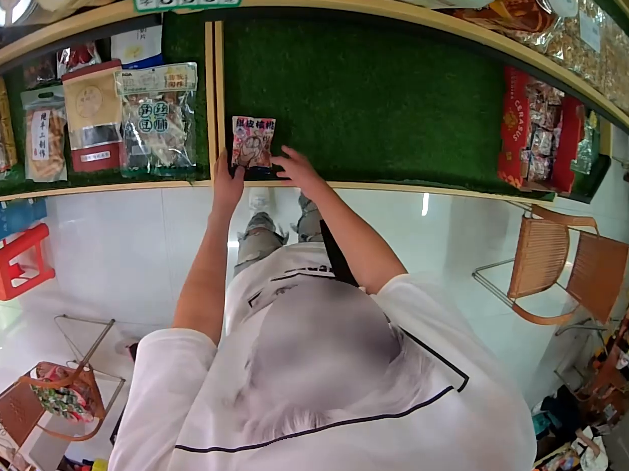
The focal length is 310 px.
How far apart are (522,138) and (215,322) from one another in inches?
36.73

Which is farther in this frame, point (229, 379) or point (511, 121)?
point (511, 121)

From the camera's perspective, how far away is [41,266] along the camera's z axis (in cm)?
128.2

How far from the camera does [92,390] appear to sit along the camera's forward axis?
117.6 cm

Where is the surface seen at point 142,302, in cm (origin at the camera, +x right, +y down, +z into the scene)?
(-102.7, 40.3, 162.5)

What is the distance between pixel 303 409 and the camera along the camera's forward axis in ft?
0.732

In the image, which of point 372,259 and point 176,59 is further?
point 176,59

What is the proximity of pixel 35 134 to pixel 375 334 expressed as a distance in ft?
3.149

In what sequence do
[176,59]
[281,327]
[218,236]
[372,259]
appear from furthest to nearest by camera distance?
[176,59] → [218,236] → [372,259] → [281,327]

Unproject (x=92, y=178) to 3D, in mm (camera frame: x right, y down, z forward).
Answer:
(-601, -167, 679)

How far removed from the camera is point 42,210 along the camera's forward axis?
1.154m

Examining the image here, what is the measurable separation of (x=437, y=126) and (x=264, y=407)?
826 mm

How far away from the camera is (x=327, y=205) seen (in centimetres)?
56.5

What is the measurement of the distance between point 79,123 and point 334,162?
700mm

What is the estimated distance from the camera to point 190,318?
0.409 meters

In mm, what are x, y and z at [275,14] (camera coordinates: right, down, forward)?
(-66, -530, 600)

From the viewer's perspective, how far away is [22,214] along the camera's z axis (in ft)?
3.277

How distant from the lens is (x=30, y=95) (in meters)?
0.534

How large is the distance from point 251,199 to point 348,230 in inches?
36.75

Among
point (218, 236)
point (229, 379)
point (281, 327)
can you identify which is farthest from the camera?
point (218, 236)

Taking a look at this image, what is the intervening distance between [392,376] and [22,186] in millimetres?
1127

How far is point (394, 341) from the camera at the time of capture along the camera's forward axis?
282mm

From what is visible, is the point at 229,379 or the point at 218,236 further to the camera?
the point at 218,236
